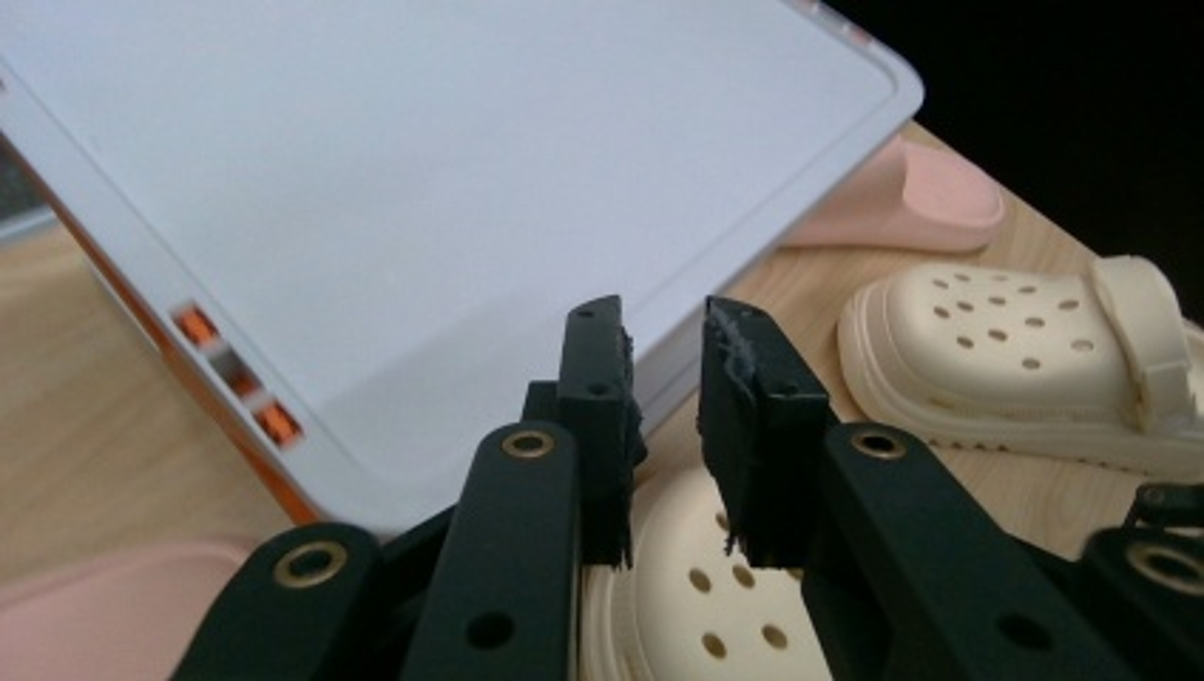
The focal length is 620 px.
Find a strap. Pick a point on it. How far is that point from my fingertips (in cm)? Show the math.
Where the fingertips would meet: pixel (657, 351), depth ≈ 11.2 cm
Strap: pixel (1134, 290), depth ≈ 30.9 cm
Forward = object depth - fingertip depth = 30.9 - 11.2 = 19.7 cm
Right of the fingertips ≈ 25.9 cm
Down from the fingertips ≈ -2.7 cm
Straight-line distance = √(forward² + right² + down²) = √(19.7² + 25.9² + (-2.7)²) = 32.7 cm
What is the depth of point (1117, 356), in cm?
31.0
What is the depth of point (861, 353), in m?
0.336
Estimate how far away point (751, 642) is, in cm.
21.5
